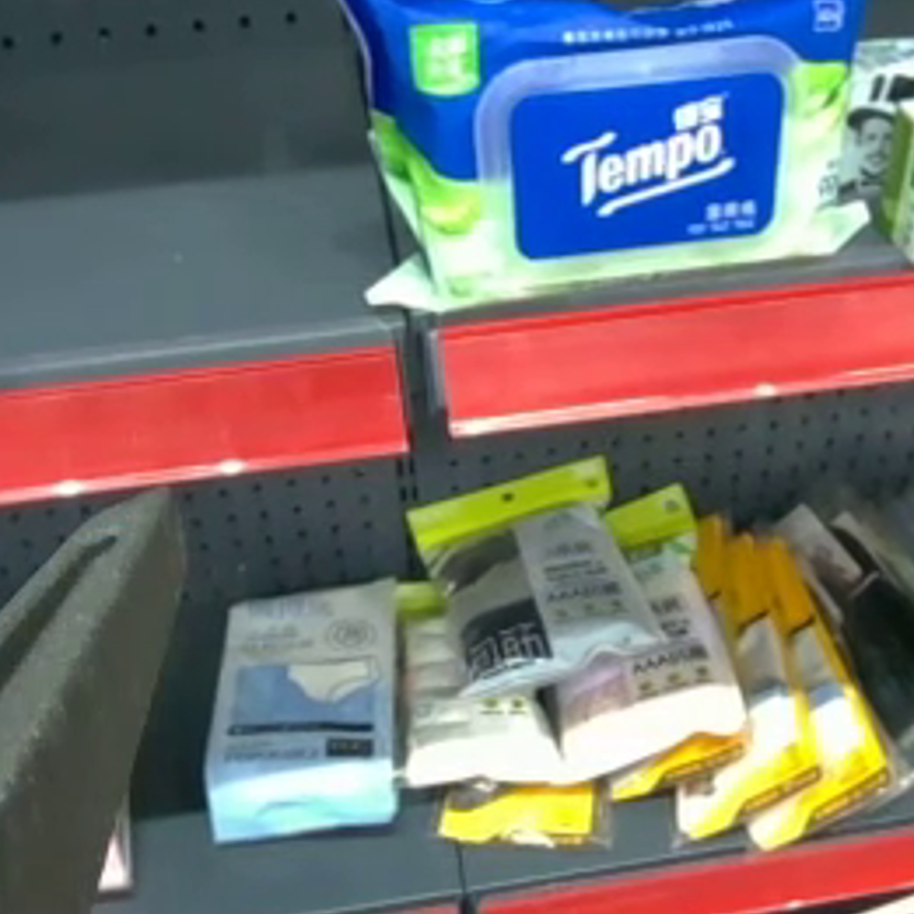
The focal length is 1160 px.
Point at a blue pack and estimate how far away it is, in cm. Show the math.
Location: (604, 138)
Edge pixels: (375, 139), (843, 110)
Span in the image = sqrt((843 - 375)^2 + (139 - 110)^2) = 469 px
Actual span ≈ 16.6 cm
Depth = focal length * actual span / span in the image = 1160 * 16.6 / 469 = 41.1 cm
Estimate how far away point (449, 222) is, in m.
0.404
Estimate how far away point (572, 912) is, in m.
0.742
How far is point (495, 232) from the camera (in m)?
0.404
